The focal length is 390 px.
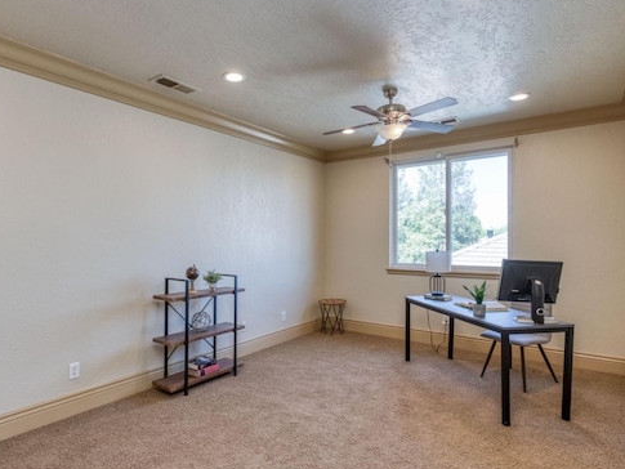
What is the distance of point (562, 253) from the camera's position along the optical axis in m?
4.36

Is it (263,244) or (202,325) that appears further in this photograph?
(263,244)

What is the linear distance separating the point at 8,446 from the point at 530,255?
4.95m

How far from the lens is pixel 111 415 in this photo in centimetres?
278

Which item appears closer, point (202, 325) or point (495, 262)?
point (202, 325)

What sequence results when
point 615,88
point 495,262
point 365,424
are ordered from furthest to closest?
1. point 495,262
2. point 615,88
3. point 365,424

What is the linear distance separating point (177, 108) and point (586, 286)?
442 centimetres

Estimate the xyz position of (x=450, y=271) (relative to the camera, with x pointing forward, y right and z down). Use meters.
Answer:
(4.68, 1.57, 0.43)

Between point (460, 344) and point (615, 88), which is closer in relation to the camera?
point (615, 88)

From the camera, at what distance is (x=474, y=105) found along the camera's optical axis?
4007 millimetres

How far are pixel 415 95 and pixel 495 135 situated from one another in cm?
153

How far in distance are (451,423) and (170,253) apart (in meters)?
2.70

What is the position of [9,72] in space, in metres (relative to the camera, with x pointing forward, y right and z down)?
(2.49, -2.04, -1.09)

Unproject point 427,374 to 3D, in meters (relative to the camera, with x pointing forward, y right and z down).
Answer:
(3.93, 1.11, 1.37)

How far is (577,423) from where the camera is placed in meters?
2.95

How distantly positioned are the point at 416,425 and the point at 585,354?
8.08ft

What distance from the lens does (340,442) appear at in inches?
101

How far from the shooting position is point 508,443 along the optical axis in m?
2.63

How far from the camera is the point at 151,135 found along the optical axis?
342 cm

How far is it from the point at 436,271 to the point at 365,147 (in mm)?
2062

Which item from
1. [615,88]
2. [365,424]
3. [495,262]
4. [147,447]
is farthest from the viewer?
[495,262]

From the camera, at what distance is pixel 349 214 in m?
5.75

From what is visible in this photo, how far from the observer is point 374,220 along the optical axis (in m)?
5.54
